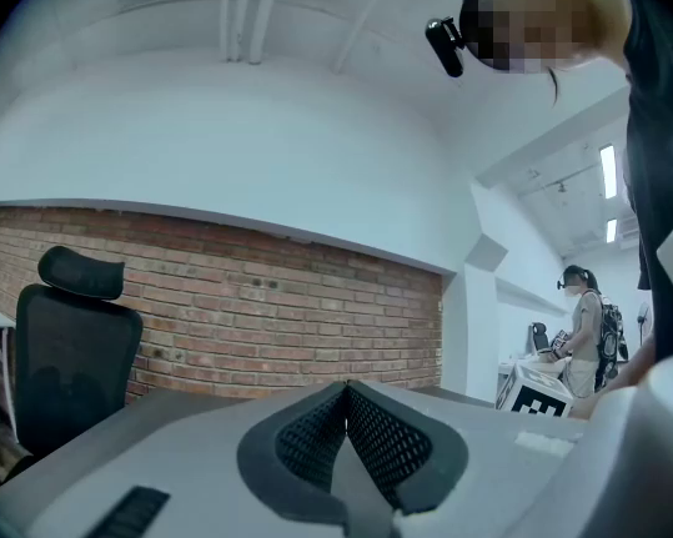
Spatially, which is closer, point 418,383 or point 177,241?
point 177,241

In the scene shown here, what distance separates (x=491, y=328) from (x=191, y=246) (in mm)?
1809

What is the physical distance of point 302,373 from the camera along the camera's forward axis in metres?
0.768

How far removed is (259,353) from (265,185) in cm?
73.5

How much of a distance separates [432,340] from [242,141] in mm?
1555

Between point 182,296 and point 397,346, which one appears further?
point 397,346

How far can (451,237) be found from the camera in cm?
116.0

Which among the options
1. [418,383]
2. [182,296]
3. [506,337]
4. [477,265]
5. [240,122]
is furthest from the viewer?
[506,337]

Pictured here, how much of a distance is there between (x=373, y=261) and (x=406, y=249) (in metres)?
0.193

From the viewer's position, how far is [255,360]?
0.720m

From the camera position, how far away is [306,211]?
0.826 metres

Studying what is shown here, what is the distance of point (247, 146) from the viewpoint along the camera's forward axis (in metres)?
0.814

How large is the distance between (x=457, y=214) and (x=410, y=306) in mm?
734

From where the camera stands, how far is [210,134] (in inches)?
30.10

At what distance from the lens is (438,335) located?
1.095 metres

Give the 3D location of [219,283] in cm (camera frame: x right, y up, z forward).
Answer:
(-51.0, -5.8, 75.3)

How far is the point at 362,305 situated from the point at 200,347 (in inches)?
30.63

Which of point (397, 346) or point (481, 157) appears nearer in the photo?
point (397, 346)

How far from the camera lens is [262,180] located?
795 millimetres

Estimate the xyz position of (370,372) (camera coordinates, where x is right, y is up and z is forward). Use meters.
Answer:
(0.170, -0.532, 0.876)

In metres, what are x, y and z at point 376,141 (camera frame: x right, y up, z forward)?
(0.256, 0.861, 1.137)

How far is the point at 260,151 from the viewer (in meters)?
0.829

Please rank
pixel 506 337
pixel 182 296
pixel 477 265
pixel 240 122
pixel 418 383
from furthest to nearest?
pixel 506 337
pixel 477 265
pixel 418 383
pixel 240 122
pixel 182 296
